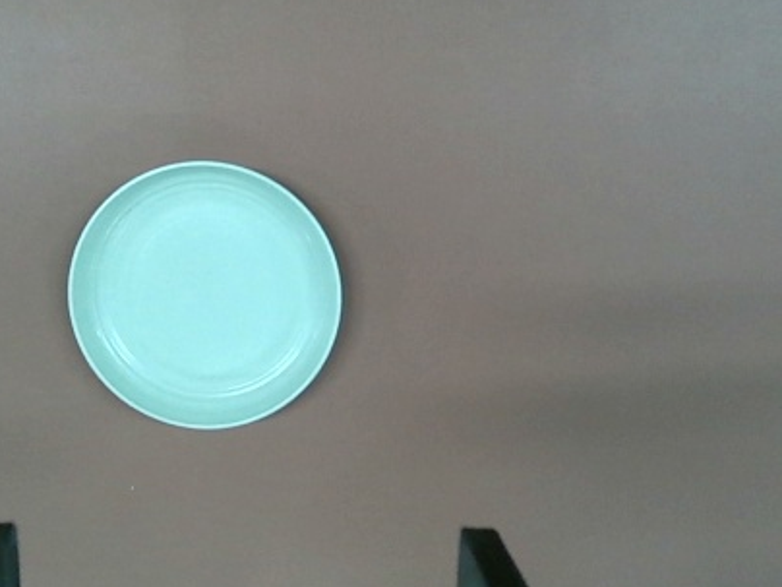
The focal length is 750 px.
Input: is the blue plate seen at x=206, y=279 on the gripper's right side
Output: nope
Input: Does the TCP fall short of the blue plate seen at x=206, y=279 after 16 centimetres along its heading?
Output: yep
